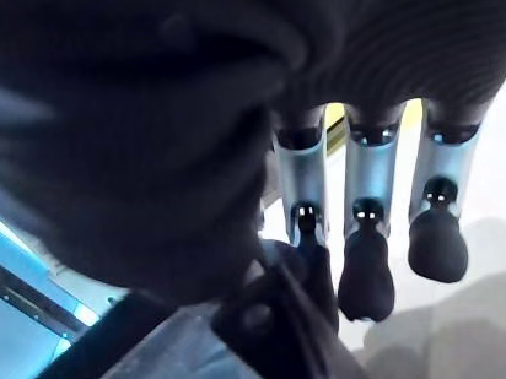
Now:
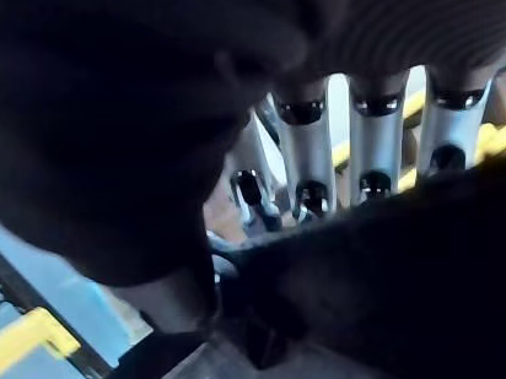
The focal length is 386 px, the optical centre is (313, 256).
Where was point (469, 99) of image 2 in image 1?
on the gripper
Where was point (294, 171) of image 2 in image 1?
moved
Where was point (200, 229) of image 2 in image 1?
on the gripper
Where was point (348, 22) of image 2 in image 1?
on the gripper
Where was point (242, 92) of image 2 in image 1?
on the gripper
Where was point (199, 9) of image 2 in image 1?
on the gripper
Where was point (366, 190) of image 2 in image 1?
on the gripper
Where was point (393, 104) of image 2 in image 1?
on the gripper
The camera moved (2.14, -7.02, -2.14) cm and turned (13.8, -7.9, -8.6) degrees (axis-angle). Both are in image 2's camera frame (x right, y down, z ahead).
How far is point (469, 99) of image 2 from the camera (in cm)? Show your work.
Match in image 1: it moves with the camera, so can't triangulate
Depth by eye: about 11.0 cm
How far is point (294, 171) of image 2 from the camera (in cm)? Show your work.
Match in image 1: it moved, so can't triangulate
Depth by eye: about 12.5 cm
